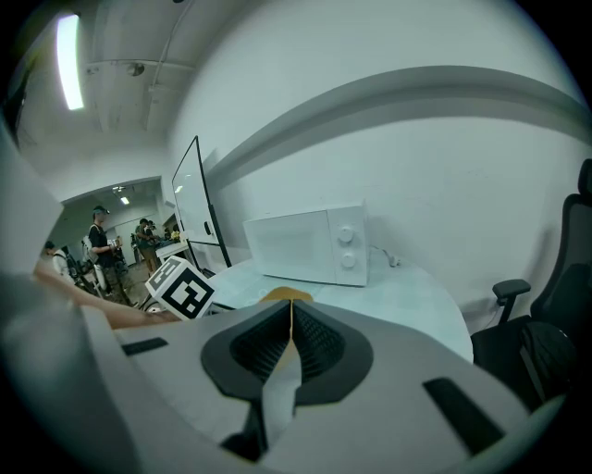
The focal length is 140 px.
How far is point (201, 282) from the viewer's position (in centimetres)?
16.1

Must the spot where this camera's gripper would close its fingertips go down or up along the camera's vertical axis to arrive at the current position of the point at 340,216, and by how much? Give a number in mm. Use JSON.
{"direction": "up", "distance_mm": 100}

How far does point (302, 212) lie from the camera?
40.1cm

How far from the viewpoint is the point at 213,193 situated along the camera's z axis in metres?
1.407

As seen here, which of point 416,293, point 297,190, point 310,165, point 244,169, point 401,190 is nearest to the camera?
point 416,293

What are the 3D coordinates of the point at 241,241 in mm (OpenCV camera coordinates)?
(-539, 67, 1334)

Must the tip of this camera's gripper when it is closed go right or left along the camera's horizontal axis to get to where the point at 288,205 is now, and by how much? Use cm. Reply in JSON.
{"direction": "left", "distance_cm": 4.5}

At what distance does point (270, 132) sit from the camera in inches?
28.02

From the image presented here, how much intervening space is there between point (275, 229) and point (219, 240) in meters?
0.722

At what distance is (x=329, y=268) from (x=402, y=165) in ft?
1.774

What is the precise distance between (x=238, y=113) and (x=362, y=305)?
116.1cm

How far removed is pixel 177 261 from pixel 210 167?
1.215 meters

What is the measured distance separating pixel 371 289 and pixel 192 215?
1.537 metres

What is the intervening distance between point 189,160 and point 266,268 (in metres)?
1.177

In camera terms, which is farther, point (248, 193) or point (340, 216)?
point (248, 193)

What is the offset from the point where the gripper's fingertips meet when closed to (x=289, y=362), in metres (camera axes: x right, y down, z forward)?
(-0.005, 0.186, 0.100)

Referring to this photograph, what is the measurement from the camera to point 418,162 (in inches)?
17.15

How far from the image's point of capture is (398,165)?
1.605 feet

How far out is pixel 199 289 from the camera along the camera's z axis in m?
0.157

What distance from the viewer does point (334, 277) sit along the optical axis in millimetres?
418

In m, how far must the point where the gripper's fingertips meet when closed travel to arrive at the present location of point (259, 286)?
0.466

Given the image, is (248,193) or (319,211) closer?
(319,211)

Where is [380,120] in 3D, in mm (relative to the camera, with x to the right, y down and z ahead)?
(374, -504, 460)

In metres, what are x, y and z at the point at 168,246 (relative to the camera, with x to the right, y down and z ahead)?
(-2.276, 0.219, 1.981)

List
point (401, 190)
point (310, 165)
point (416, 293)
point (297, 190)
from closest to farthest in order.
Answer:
point (416, 293)
point (401, 190)
point (310, 165)
point (297, 190)

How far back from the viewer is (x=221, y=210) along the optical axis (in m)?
1.395

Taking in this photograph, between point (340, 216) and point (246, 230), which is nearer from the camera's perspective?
point (340, 216)
